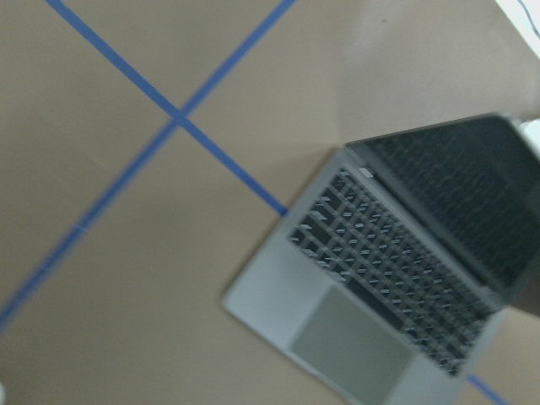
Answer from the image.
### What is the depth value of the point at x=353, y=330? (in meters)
0.440 meters

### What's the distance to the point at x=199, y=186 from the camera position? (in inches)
15.2 inches

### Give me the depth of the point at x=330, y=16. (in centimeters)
42.7 centimeters

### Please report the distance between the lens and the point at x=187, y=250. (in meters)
0.382 meters

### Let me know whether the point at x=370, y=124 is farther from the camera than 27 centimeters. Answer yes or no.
Yes

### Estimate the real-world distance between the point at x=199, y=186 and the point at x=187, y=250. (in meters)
0.064 meters

